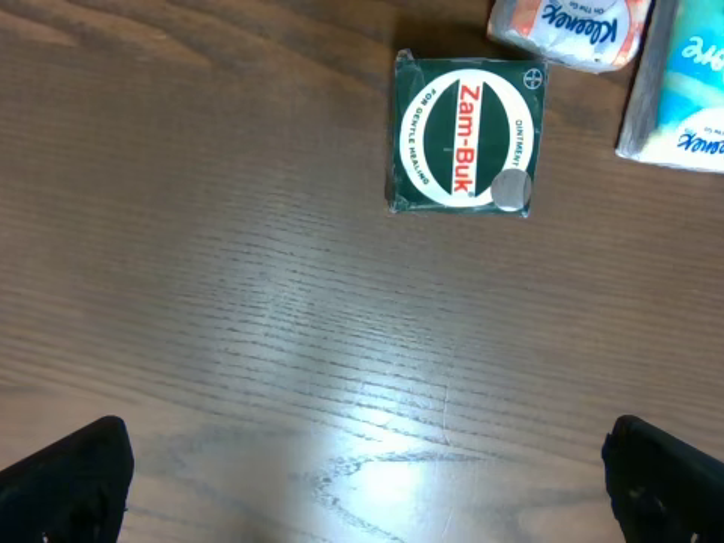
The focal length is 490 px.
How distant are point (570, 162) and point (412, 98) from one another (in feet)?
0.274

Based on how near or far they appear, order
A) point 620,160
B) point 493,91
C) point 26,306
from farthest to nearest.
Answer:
1. point 26,306
2. point 620,160
3. point 493,91

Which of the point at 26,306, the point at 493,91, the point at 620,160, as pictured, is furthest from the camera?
the point at 26,306

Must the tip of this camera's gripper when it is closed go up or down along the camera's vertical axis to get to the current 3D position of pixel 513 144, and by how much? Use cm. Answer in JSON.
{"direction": "up", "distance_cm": 8.7}

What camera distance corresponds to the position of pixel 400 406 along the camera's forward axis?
26.4 centimetres

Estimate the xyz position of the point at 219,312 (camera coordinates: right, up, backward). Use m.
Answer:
(-0.073, -0.021, -0.252)

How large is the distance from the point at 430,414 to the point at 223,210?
0.151m

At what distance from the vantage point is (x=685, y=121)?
0.619ft

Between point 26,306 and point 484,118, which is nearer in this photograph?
point 484,118

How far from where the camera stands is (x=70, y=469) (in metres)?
0.081

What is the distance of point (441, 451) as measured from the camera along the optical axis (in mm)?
271

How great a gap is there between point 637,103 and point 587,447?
179 millimetres

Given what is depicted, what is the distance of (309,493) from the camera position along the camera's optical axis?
0.281 m

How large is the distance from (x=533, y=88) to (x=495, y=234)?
0.227 ft

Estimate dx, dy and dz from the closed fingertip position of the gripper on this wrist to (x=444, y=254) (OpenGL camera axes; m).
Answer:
(0.041, 0.042, -0.145)

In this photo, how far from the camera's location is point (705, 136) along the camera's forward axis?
0.624 ft

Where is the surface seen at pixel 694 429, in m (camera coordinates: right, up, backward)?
(0.180, -0.085, -0.262)

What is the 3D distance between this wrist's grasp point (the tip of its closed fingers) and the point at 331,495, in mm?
209

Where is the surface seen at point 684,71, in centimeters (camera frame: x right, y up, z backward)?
(12.3, 7.7, -18.6)

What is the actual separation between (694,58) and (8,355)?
0.352 metres

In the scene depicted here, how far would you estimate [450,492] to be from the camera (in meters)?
0.278

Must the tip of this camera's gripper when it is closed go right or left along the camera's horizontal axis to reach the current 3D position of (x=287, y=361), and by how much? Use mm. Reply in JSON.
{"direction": "left", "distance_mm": 39}

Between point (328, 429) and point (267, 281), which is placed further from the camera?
point (328, 429)

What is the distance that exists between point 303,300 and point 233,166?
7.4 cm

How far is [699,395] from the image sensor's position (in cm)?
25.7

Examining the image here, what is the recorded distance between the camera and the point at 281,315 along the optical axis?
0.252 m
